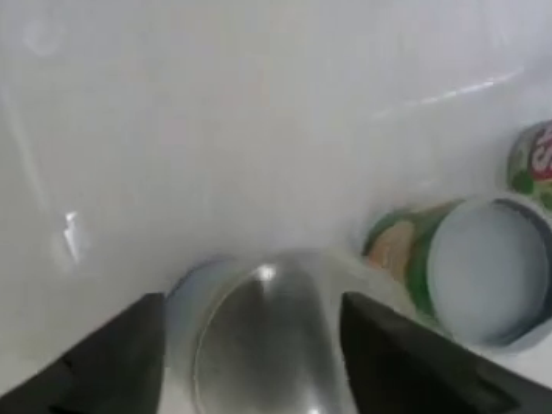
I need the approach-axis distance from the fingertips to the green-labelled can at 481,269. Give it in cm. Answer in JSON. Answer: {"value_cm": 9.1}
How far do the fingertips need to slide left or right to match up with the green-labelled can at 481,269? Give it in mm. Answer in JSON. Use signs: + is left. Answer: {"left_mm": -95}
